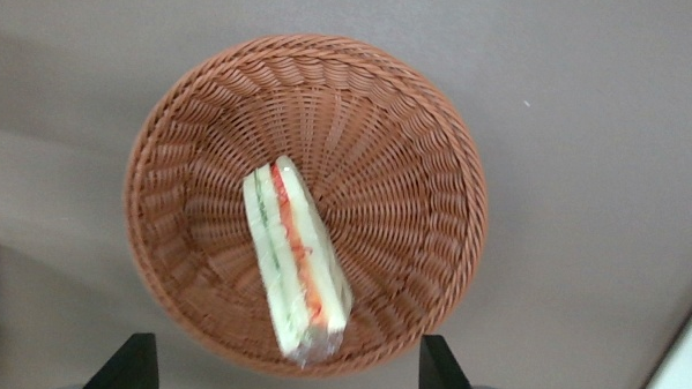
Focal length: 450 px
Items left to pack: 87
How far does the arm still need to advance before the fingertips are even with the basket located at <438, 157> (centimeters)?
21.7 cm

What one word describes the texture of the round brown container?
Woven

Would a 23 cm advance of the TCP along its approach vector fall short of the sandwich located at <295, 261>?
Nope

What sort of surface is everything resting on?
A plain grey surface

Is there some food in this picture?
Yes, there is.

Are the gripper and the sandwich located at <295, 261> aligned to within 1.3 cm?
Nope

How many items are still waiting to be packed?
There are 87 items left to pack.

